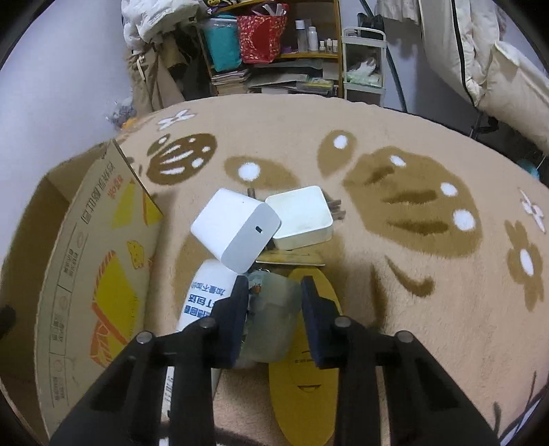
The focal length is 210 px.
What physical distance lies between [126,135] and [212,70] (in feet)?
2.321

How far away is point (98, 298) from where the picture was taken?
0.101 meters

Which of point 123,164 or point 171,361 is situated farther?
point 123,164

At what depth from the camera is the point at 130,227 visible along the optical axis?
5.85 inches

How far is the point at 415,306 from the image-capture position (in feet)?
0.411

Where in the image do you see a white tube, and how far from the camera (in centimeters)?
[202, 295], 13.7 centimeters

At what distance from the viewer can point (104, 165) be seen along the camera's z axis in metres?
0.115

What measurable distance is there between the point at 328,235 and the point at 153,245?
0.164 metres

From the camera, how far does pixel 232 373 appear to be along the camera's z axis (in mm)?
122

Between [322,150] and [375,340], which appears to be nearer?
[375,340]

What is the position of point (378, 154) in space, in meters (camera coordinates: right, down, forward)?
(0.125, -0.088, 0.218)

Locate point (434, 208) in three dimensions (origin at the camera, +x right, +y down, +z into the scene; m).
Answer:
(0.161, -0.020, 0.167)

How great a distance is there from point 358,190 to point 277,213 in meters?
0.088

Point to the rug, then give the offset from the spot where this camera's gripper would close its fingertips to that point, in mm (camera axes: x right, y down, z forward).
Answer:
(412,309), offset (103, 24, -4)

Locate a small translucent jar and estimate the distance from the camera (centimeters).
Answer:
[271,319], 11.3 centimeters

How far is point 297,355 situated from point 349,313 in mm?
48

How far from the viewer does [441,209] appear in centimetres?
16.4

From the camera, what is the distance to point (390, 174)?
0.646ft

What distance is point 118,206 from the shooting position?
5.23 inches

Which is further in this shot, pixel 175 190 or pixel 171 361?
pixel 175 190
